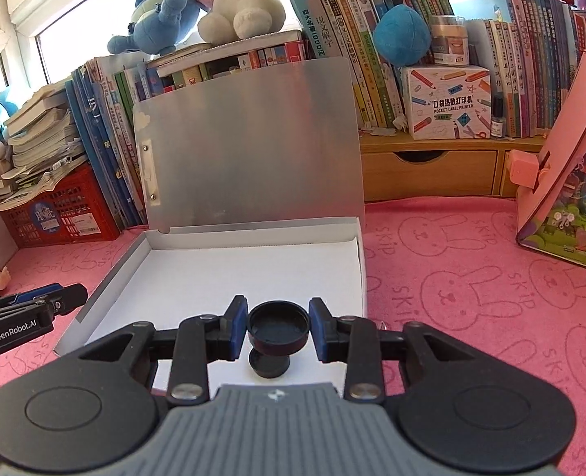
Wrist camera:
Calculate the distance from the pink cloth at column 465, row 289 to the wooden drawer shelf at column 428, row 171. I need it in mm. Around 177 millimetres, point to point.
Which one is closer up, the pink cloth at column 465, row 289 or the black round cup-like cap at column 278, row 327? The nearer one is the black round cup-like cap.
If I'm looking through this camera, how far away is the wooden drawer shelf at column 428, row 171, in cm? 37.8 centimetres, roughly.
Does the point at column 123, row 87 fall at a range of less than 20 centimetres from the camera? no
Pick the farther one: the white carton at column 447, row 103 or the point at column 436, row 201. The point at column 436, row 201, I'd say.
